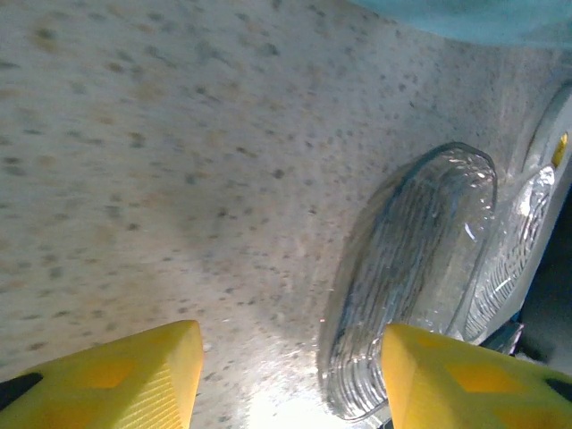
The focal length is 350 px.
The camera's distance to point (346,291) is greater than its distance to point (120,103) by 3 inches.
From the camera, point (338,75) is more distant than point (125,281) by 1 inch.
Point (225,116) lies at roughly 4 inches from the camera.
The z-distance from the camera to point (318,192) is 5 inches.
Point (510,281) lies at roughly 14 inches from the camera.
